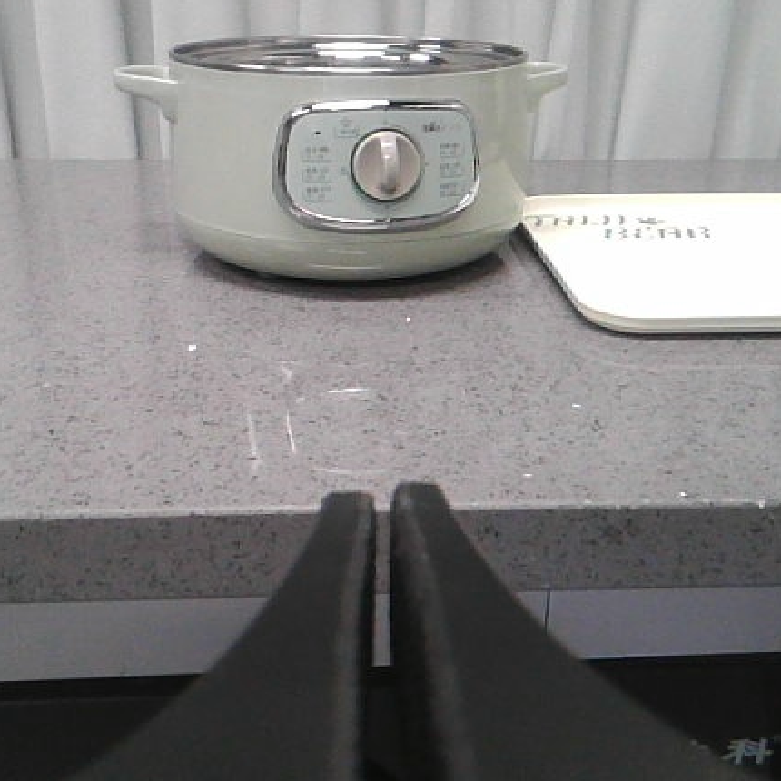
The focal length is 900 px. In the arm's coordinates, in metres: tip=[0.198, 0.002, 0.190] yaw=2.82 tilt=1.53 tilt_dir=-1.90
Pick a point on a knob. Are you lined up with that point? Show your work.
Knob: at (385, 158)
Going straight down, the gripper lands: below the image
Error right in the image: about 0.015 m
Error up in the image: about 0.394 m
Image right, in the arm's axes = (cos(yaw), sin(yaw)) = (cos(2.82), sin(2.82)) = (-0.949, 0.316)
Image up, in the arm's axes = (-sin(yaw), cos(yaw)) = (-0.316, -0.949)
Move = error right * image right + error up * image up = 0.015 * (-0.949, 0.316) + 0.394 * (-0.316, -0.949) = (-0.139, -0.369) m
Goal = tip + move = (0.198, 0.002) + (-0.139, -0.369) = (0.059, -0.367) m
Length of the move = sqrt((-0.139)^2 + (-0.369)^2) = 0.394 m
Lined up (within 0.02 m)? 0.394 >= 0.02, so no
